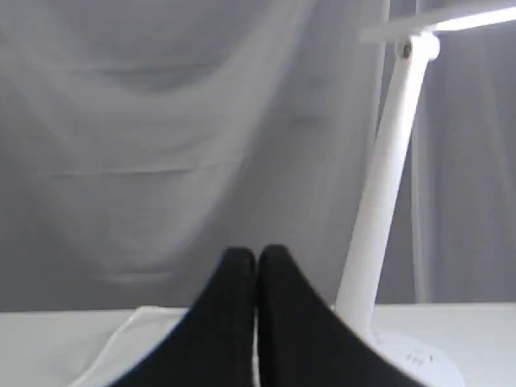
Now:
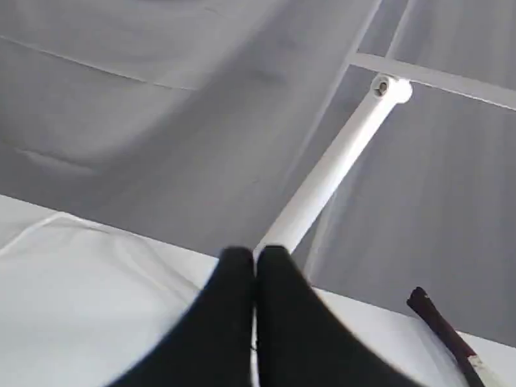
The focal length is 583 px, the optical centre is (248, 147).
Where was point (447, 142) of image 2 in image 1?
[510, 121]
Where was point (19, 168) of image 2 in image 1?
[103, 291]
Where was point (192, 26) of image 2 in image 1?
[218, 99]
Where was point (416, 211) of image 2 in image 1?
[507, 201]
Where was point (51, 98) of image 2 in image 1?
[112, 214]
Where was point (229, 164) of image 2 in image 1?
[299, 218]
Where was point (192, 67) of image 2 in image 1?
[232, 137]
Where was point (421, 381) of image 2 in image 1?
out of view
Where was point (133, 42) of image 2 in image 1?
[170, 134]
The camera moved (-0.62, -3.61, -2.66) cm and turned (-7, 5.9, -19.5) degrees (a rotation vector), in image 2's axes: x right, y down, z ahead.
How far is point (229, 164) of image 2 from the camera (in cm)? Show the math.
Same point in image 1: (299, 218)
Lens distortion: small
With the camera's turn undone = (299, 218) rotated by (7, -5.9, 19.5) degrees = (225, 150)
Parallax in y = 150 − 164 = -14 px
Pixels from centre = 150 − 147 = 3 px
Depth = (focal length × move down − pixels from centre × move ahead) / parallax = (583 × (-3.61) − 3 × (-2.66)) / (-14) = (-2104.63 − (-7.98)) / (-14) = -2096.65 / (-14) = 149.8 cm
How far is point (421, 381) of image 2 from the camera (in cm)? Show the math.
Same point in image 1: out of view, so can't triangulate
Depth by eye ≈ 65.9 cm
